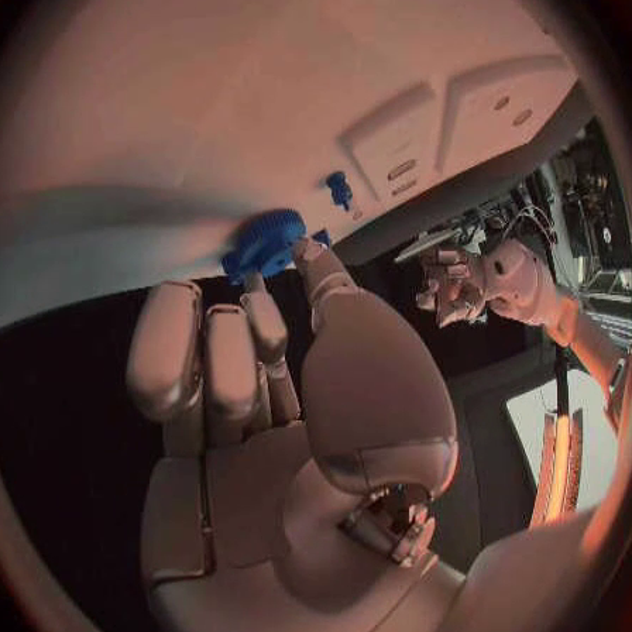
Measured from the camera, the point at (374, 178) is 121 mm away.
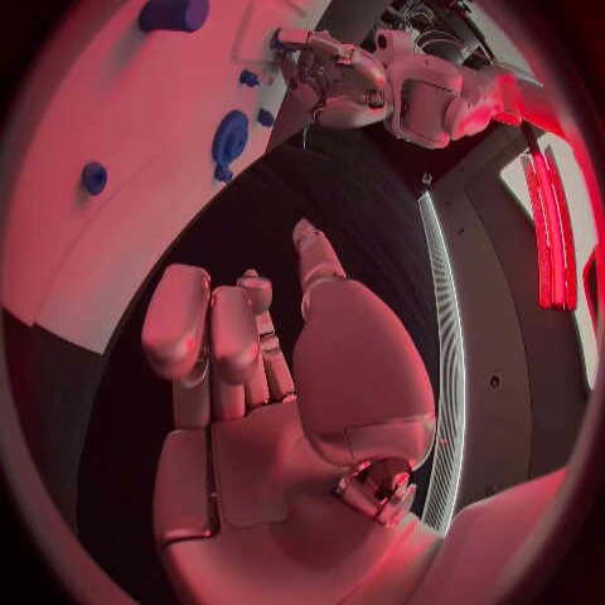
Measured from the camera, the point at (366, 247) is 993 mm away.
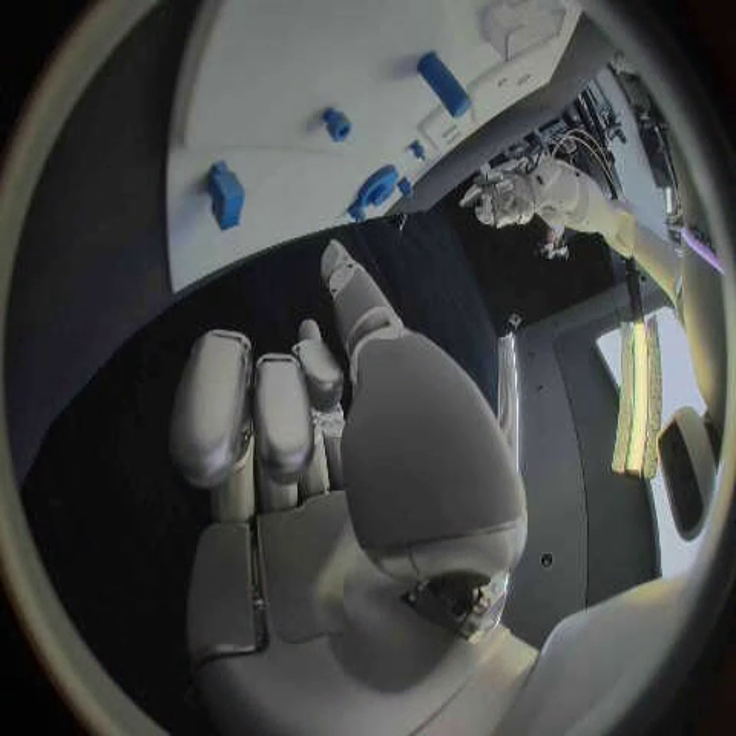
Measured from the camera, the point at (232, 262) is 166 mm away.
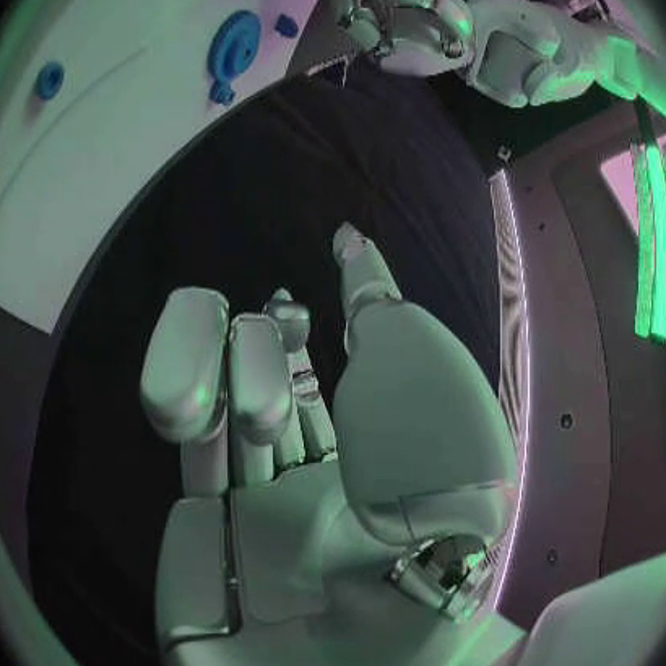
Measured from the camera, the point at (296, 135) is 639 mm away.
